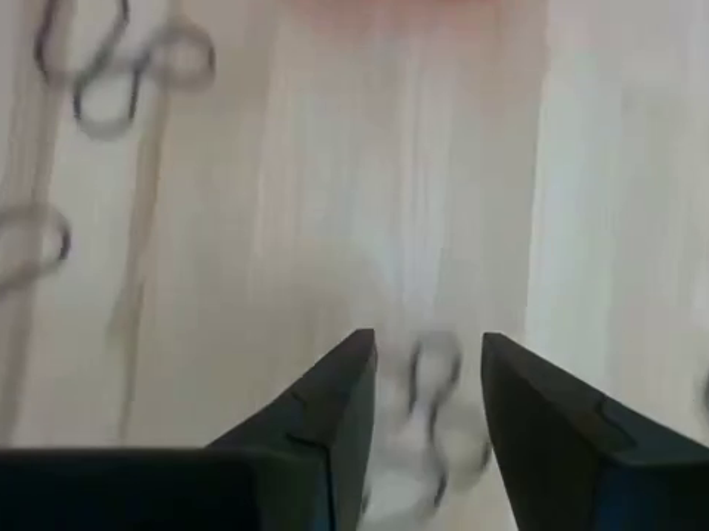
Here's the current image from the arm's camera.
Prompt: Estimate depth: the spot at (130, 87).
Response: 23.4 centimeters

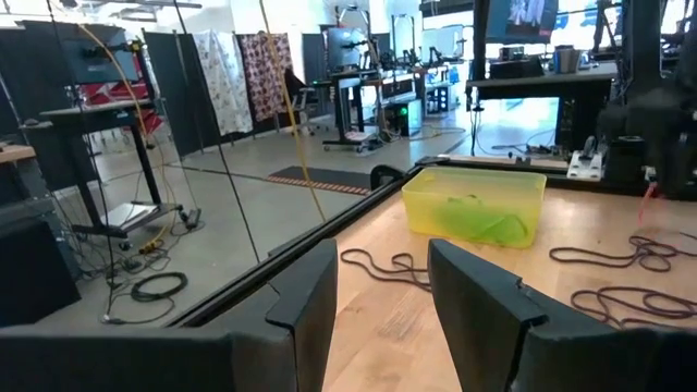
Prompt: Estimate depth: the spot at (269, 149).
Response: 500.3 centimeters

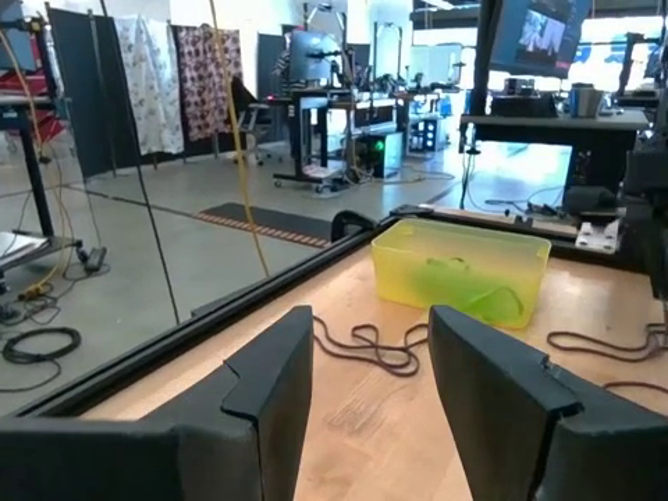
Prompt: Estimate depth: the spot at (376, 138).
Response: 476.0 centimeters

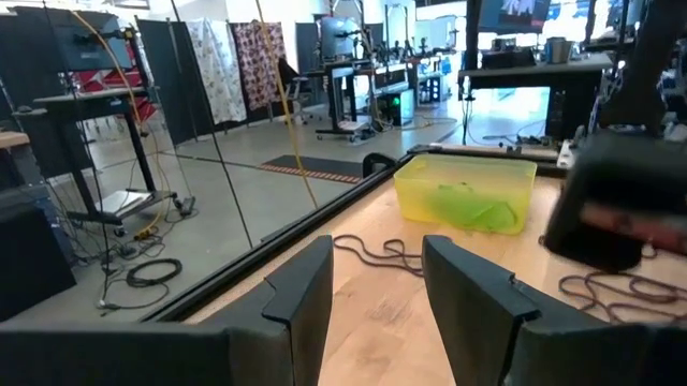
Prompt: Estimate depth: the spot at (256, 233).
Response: 235.5 centimeters

